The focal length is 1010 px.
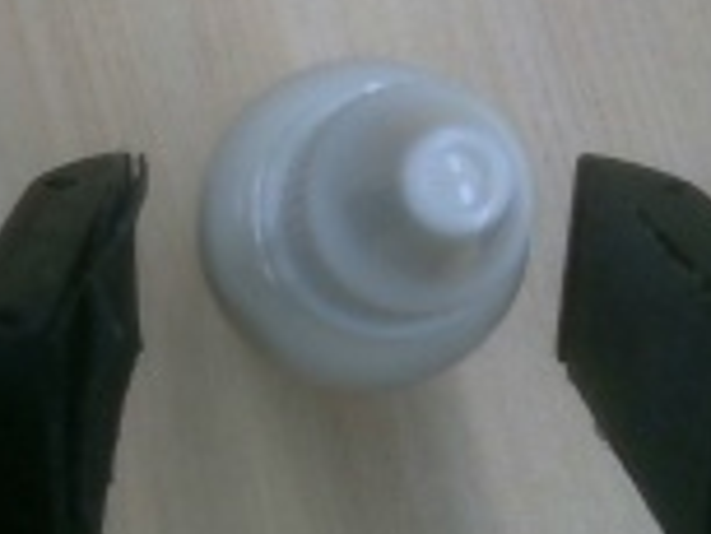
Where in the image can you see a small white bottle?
[369, 225]

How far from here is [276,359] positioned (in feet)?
0.446

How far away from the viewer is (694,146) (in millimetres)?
150

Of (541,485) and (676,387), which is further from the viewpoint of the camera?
(541,485)

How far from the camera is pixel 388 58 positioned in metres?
0.143

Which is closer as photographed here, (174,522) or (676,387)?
(676,387)

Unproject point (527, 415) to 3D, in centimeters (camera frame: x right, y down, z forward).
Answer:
(2.3, 2.0, 14.6)

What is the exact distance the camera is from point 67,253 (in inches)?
3.15

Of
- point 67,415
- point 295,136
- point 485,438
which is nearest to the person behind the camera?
point 67,415

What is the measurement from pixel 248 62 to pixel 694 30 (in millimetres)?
66

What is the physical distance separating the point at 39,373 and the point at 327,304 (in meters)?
0.056

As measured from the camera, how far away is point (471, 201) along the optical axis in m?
0.107

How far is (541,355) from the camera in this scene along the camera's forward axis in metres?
0.147

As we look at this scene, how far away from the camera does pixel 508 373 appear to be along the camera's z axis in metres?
0.146

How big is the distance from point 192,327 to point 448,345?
0.116ft

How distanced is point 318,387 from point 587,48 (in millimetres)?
62

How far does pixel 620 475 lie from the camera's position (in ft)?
0.485

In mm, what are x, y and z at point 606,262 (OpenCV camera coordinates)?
(23, -1, 95)
